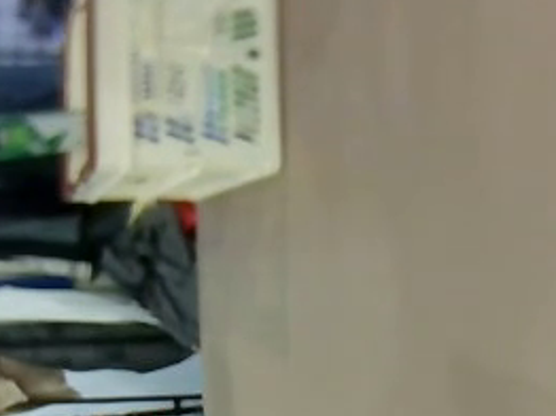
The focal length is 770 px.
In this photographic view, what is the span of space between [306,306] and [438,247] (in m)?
0.26

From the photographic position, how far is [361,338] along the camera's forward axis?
64.3 cm

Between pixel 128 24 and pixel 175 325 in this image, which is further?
pixel 175 325

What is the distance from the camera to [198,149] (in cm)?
81.0

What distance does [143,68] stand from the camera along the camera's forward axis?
2.564 ft

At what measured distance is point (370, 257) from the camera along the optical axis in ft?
2.07

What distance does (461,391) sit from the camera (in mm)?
494

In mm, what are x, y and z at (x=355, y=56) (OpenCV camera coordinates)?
(67, -131, 658)

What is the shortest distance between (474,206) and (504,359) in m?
0.10

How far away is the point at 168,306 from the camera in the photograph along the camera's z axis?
6.325 ft

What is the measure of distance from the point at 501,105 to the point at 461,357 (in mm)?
167

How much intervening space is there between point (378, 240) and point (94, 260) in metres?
1.52

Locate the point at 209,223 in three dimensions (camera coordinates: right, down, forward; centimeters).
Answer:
(-10.1, 2.3, 113.8)

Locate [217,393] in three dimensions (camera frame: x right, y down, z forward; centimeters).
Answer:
(-8.7, 26.6, 108.5)

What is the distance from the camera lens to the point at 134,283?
1971 mm

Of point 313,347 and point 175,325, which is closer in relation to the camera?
point 313,347

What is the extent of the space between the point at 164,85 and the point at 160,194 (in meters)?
0.23

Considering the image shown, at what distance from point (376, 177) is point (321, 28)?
0.606 ft

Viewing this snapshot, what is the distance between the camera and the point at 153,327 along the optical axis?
2.03m

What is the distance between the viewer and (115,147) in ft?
2.54
